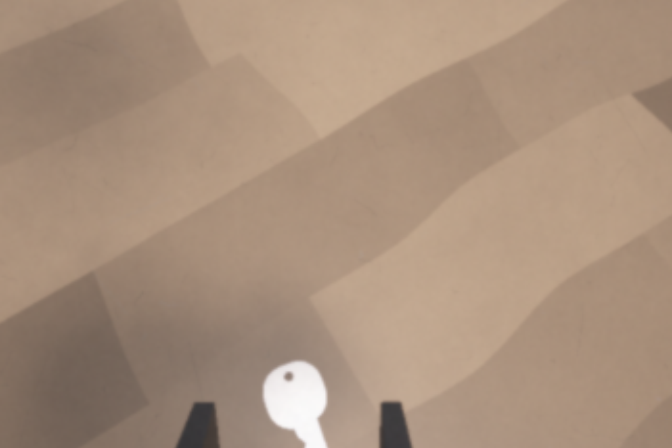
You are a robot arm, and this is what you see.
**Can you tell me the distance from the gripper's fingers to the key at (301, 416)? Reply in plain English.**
The Euclidean distance from the gripper fingertips to the key at (301, 416) is 3.2 inches.

